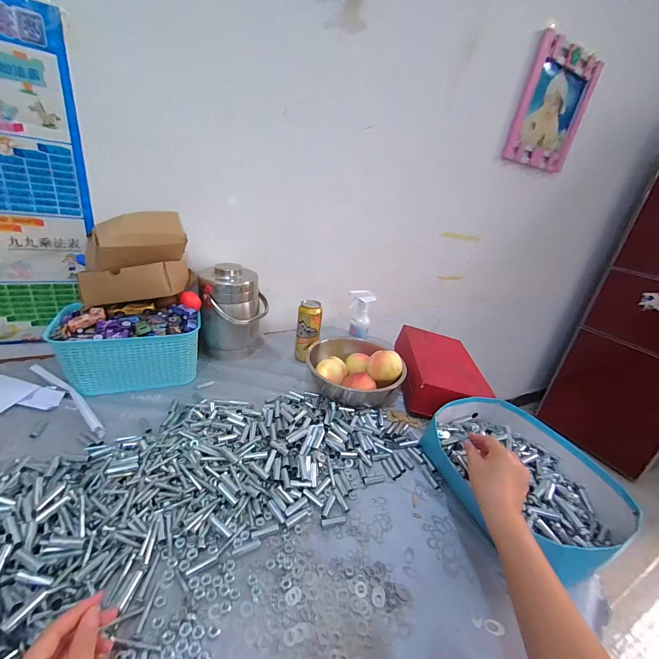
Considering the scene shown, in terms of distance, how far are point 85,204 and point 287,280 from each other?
1.765ft

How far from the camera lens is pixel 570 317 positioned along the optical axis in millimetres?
1842

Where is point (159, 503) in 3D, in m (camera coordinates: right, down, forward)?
(-0.249, 0.255, 0.464)

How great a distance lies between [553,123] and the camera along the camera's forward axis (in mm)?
1195

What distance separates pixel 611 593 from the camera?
164.8 centimetres

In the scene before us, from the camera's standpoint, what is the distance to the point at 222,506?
47.8 centimetres

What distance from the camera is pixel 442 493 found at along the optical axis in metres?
0.562

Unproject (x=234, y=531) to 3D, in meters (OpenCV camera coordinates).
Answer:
(-0.136, 0.290, 0.455)

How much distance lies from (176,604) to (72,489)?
0.225 m

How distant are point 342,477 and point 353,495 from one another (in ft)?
0.111

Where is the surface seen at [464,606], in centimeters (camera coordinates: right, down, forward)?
(17.7, 36.4, 41.6)

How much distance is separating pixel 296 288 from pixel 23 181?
2.220 ft

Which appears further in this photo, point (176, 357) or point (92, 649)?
point (176, 357)

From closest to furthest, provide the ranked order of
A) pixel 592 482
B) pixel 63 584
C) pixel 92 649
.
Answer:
pixel 92 649
pixel 63 584
pixel 592 482

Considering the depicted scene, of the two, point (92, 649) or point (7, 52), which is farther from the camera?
point (7, 52)

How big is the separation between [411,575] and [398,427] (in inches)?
11.02

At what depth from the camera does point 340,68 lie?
2.772 ft

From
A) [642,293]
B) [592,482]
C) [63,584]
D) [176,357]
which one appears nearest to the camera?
[63,584]

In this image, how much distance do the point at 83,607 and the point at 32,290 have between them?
71.6 centimetres

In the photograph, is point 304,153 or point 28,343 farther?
point 304,153

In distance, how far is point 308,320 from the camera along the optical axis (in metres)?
0.837

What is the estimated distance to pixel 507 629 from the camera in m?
0.395

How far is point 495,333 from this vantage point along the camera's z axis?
2.089 m
